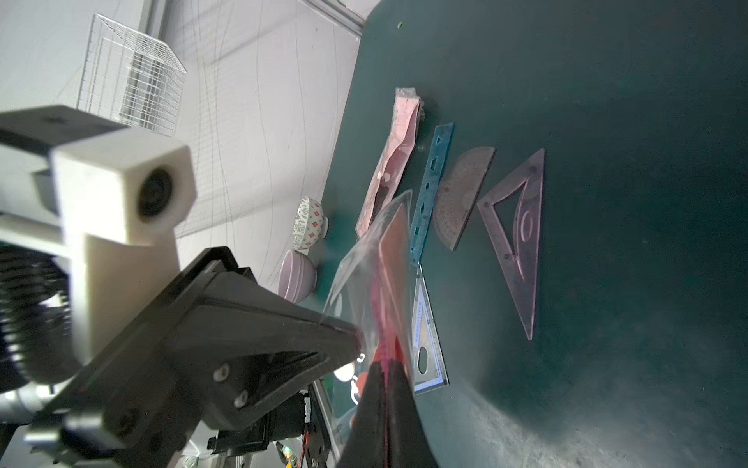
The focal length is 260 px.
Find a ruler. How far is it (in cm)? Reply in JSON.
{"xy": [442, 132], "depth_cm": 31.2}
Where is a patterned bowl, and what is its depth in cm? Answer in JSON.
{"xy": [310, 225], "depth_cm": 55.8}
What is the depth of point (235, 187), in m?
0.615
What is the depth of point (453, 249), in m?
0.261
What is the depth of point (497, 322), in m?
0.208
